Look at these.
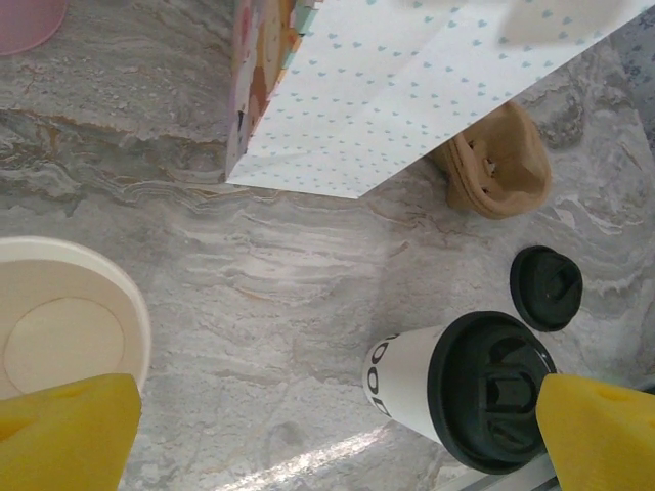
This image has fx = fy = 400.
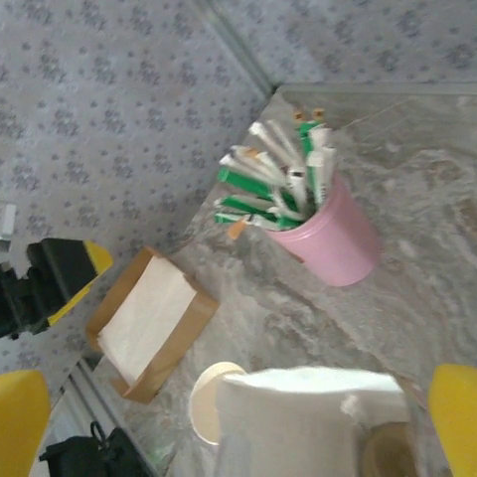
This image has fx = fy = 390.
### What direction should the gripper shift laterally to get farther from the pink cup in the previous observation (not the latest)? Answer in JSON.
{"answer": "right"}

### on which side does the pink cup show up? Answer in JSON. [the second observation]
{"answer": "right"}

